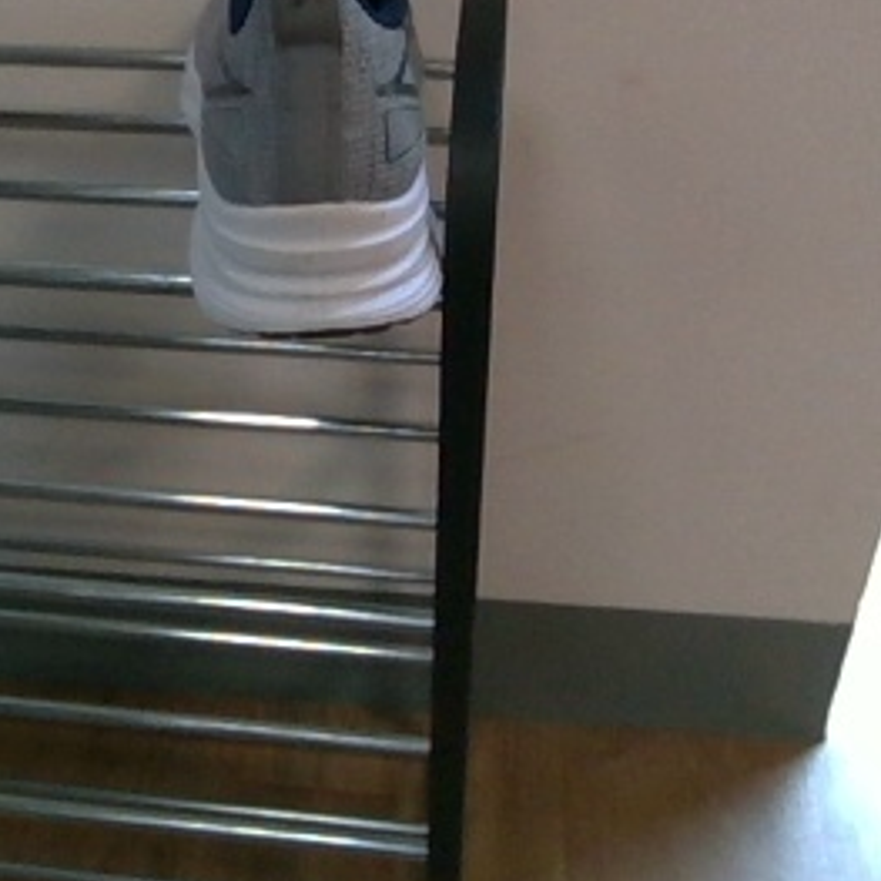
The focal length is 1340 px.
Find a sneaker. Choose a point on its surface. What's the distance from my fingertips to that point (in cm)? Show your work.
Where the fingertips would meet: at (423, 560), depth ≈ 10.0 cm
Sneaker: at (306, 61), depth ≈ 37.5 cm
Ahead = object depth - fingertip depth = 37.5 - 10.0 = 27.5 cm
Right of the fingertips ≈ -1.1 cm
Down from the fingertips ≈ -7.8 cm
Total distance = √(ahead² + right² + down²) = √(27.5² + (-1.1)² + (-7.8)²) = 28.6 cm
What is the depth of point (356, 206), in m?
0.40
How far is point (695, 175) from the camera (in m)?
0.65
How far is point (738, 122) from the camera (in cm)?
63.4
